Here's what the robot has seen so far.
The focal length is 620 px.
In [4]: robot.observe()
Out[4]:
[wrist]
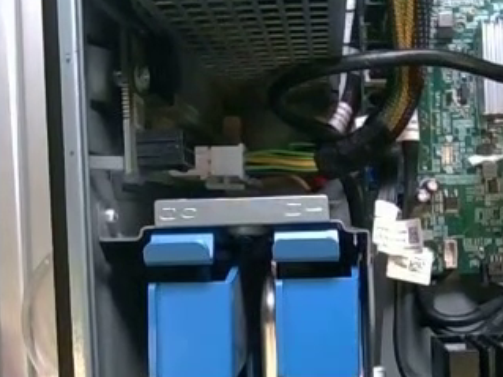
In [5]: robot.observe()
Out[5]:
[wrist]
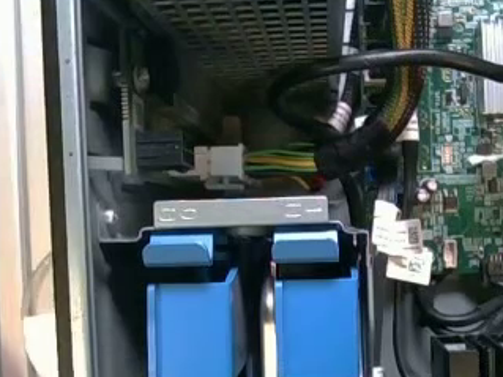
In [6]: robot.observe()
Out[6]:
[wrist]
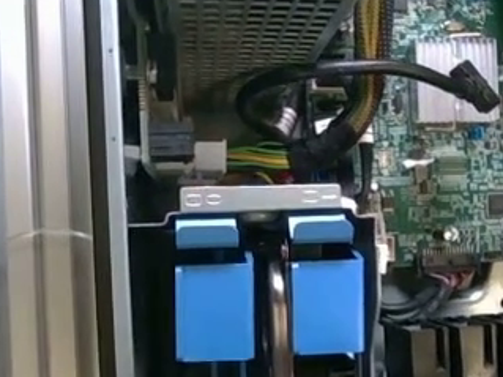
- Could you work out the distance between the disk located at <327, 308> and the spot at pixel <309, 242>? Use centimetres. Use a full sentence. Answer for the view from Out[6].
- The estimated distance from the spot at pixel <309, 242> to the disk located at <327, 308> is 2.0 cm.
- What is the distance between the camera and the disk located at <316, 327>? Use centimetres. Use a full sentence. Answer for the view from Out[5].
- The photo places the disk located at <316, 327> at a depth of 15.3 cm.
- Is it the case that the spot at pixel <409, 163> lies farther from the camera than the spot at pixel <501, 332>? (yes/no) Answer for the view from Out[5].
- No
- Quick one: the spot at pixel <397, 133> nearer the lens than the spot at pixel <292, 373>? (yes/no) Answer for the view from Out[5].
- No
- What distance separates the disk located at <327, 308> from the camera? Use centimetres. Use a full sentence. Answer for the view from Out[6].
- The depth of the disk located at <327, 308> is 16.9 cm.
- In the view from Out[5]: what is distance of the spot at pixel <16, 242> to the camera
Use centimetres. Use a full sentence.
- The camera is separated from the spot at pixel <16, 242> by 33.4 cm.
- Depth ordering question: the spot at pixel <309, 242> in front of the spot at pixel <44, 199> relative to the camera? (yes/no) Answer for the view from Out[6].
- Yes
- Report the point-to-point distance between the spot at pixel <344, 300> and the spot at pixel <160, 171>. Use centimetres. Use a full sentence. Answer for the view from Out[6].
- The spot at pixel <160, 171> lies at a distance from the spot at pixel <344, 300> of about 7.2 cm.
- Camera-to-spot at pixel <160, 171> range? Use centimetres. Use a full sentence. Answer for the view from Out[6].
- The distance between the camera and the spot at pixel <160, 171> comes out to 19.9 cm.
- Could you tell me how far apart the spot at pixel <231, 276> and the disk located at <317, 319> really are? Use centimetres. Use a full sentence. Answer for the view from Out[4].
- Between the spot at pixel <231, 276> and the disk located at <317, 319>, the distance is 2.5 cm.
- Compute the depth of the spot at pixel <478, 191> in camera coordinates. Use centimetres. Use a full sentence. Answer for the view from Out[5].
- The distance from the camera to the spot at pixel <478, 191> is 28.1 cm.
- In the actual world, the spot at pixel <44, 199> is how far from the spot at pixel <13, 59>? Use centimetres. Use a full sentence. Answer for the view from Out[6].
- The straight-line distance between the spot at pixel <44, 199> and the spot at pixel <13, 59> is 7.2 cm.
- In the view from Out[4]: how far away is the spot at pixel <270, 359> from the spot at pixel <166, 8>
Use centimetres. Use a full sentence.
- The 3D distance between the spot at pixel <166, 8> and the spot at pixel <270, 359> comes to 9.5 cm.
